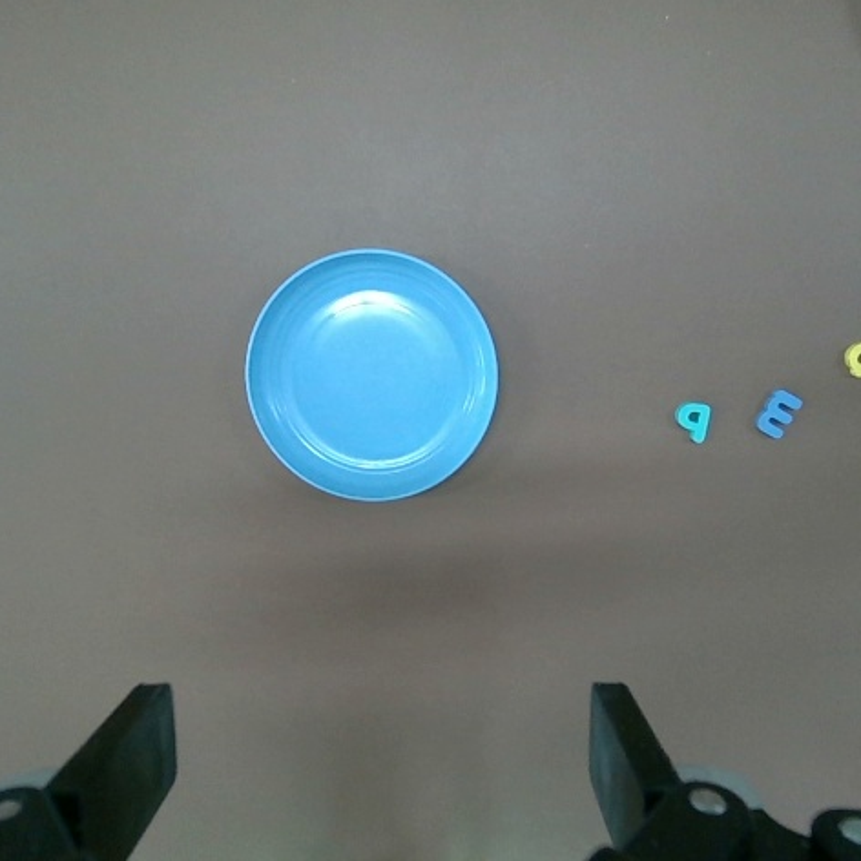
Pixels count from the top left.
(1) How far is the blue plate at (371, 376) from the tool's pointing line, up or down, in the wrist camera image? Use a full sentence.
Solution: The vertical component of the blue plate's offset from the gripper axis, in the wrist image, is 7.0 centimetres up.
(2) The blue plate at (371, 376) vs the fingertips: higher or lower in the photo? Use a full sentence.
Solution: In the photo, the blue plate at (371, 376) appears higher than the fingertips.
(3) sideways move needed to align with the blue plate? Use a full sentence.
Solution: The off-center distance of the blue plate from the gripper centerline is 3.7 centimetres left.
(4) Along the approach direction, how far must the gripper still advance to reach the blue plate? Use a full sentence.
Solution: The blue plate lies ahead of the gripper tips, along the gripper axis, by 41.6 centimetres.
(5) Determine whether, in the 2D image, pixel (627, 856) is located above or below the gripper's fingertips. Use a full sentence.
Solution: Pixel (627, 856) appears below the gripper's fingertips in the 2D image.
